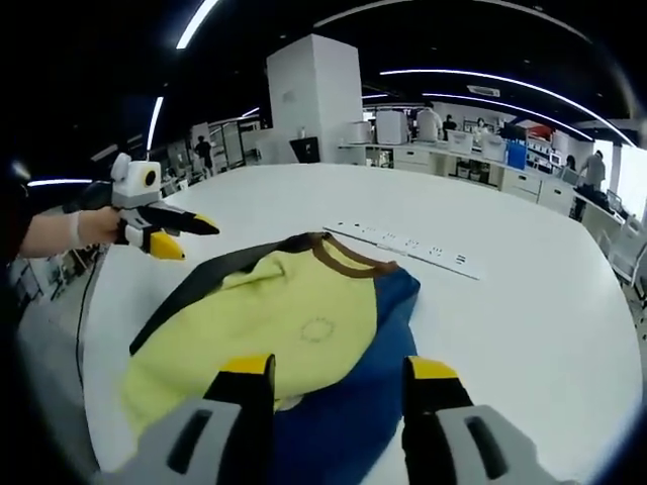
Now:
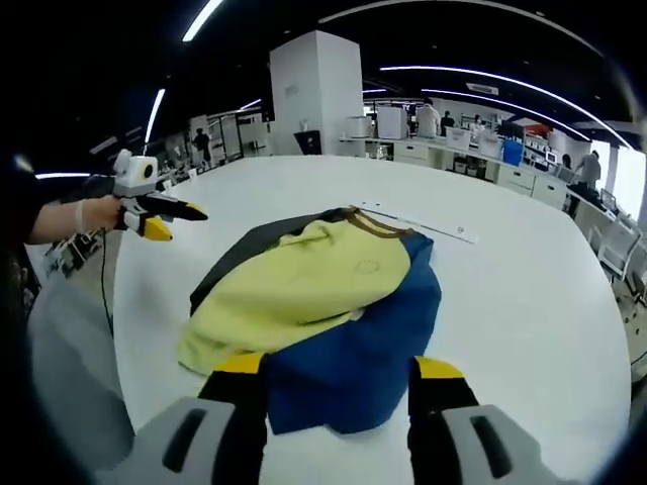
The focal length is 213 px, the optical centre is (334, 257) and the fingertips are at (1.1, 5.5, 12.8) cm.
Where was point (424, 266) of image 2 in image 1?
[400, 327]
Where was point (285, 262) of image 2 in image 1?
[227, 310]
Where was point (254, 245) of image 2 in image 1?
[200, 285]
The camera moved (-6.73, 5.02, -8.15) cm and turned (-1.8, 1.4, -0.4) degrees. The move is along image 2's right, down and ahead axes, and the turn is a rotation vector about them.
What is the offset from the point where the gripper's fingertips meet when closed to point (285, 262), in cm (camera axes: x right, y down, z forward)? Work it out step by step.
Same point in image 1: (227, 310)
Lens distortion: too large to triangulate
Depth: about 30.9 cm
Right of the camera: about -7.3 cm
Down from the camera: about 0.8 cm
Offset = (right, down, depth) - fingertips = (-7.3, 0.8, 30.9) - (1.1, 5.5, 12.8) = (-8.4, -4.7, 18.1) cm
Between the fingers? no
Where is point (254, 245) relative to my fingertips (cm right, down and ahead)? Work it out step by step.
Same point in image 1: (200, 285)
Lens distortion: too large to triangulate
Depth: about 33.5 cm
Right of the camera: about -13.3 cm
Down from the camera: about -2.0 cm
Offset = (right, down, depth) - fingertips = (-13.3, -2.0, 33.5) - (1.1, 5.5, 12.8) = (-14.4, -7.5, 20.7) cm
Between the fingers? no
